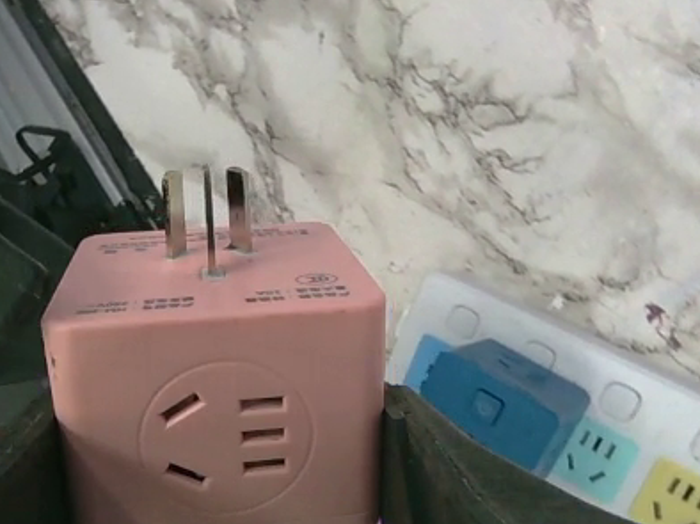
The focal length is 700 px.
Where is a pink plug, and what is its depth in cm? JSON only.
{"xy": [221, 423], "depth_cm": 12.1}
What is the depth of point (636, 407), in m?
0.321
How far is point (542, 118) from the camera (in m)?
0.369
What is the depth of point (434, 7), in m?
0.400
